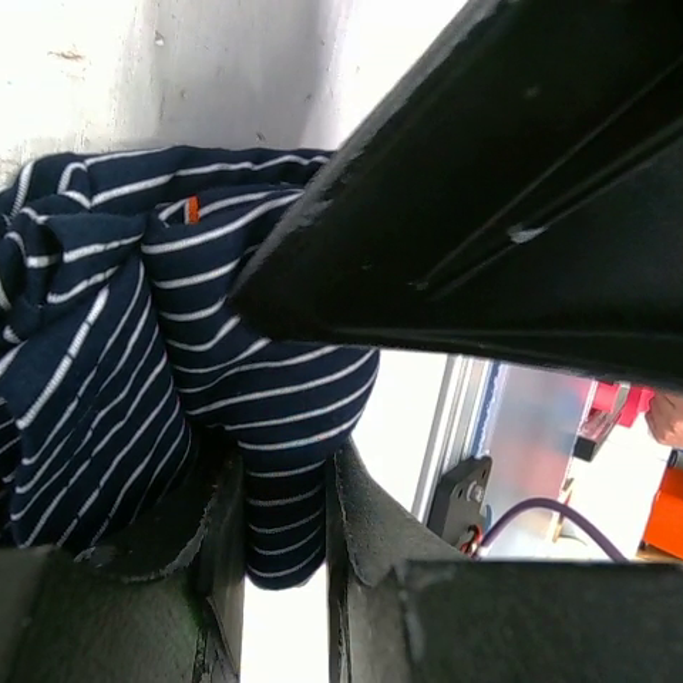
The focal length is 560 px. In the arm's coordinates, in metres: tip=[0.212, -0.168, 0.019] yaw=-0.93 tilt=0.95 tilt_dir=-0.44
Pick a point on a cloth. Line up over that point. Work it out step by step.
Cloth: at (53, 342)
Going straight down, the gripper lands at: (245, 413)
Error right in the picture ≈ -0.058 m
Error up in the picture ≈ 0.051 m
Picture right, in the arm's axes = (cos(yaw), sin(yaw)) = (cos(-0.93), sin(-0.93)) = (0.598, -0.802)
Picture up, in the arm's axes = (-sin(yaw), cos(yaw)) = (0.802, 0.598)
Move = error right × picture right + error up × picture up = -0.058 × (0.598, -0.802) + 0.051 × (0.802, 0.598) = (0.006, 0.077) m
Goal = tip + move = (0.212, -0.168) + (0.006, 0.077) = (0.218, -0.091) m
Distance to move = √(0.006² + 0.077²) = 0.077 m
Already lined up (within 0.02 m)? 0.077 ≥ 0.02, so no
